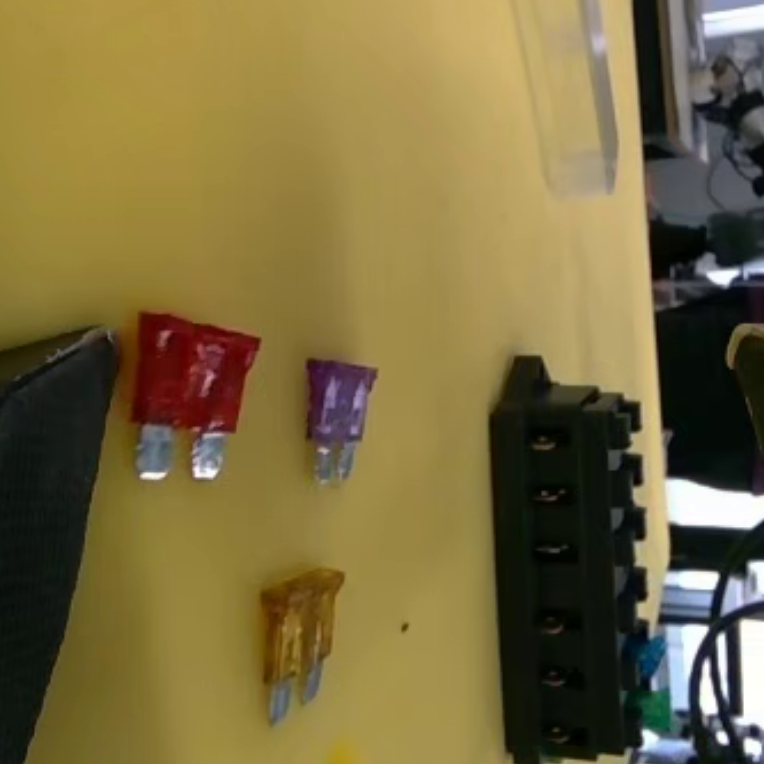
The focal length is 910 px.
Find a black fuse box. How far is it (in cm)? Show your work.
Position in the image: (565, 469)
Edge pixels: (564, 387), (579, 758)
Apparent size = √((579 - 564)² + (758 - 387)²) = 371 px
Physical size ≈ 9.4 cm
Distance from the camera = focal length · physical size / apparent size = 910 · 9.4 / 371 = 23.1 cm
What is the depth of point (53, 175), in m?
0.099
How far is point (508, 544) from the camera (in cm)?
23.1
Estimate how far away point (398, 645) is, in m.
0.171
